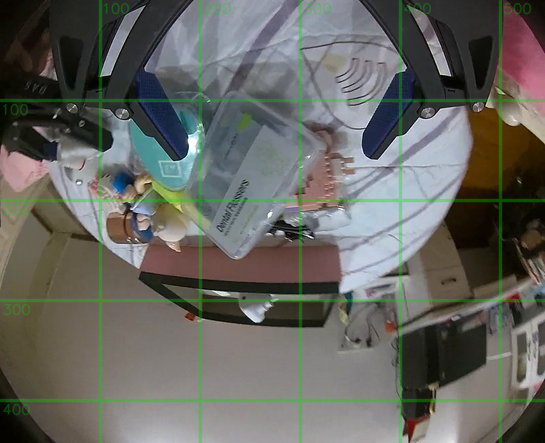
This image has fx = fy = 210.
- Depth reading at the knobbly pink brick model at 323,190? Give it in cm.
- 13.7 centimeters or so.
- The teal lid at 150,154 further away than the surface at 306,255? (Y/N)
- N.
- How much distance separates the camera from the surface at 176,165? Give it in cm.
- That's 12.8 centimeters.
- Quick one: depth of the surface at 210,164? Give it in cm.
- 11.4 centimeters, roughly.
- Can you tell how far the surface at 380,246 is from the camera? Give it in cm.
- The depth is 23.6 centimeters.
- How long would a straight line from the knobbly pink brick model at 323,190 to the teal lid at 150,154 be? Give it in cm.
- The distance is about 12.0 centimeters.
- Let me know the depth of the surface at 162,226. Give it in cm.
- It's about 17.4 centimeters away.
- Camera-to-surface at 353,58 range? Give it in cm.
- Roughly 8.7 centimeters from the viewpoint.
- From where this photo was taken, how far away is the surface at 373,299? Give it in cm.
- Depth: 120.6 centimeters.
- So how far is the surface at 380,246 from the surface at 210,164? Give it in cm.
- approx 21.6 centimeters
